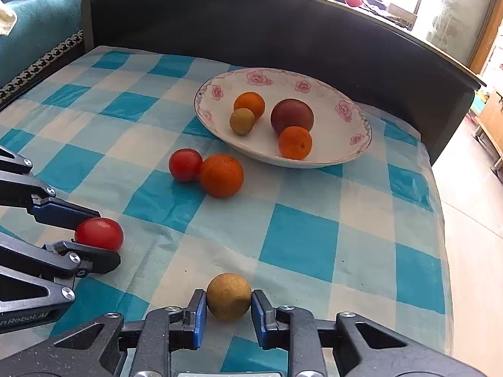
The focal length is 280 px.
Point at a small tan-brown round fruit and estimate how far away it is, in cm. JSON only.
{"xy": [228, 296], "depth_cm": 13.3}
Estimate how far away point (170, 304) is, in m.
0.163
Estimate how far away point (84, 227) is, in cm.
16.0
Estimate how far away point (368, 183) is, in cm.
23.9
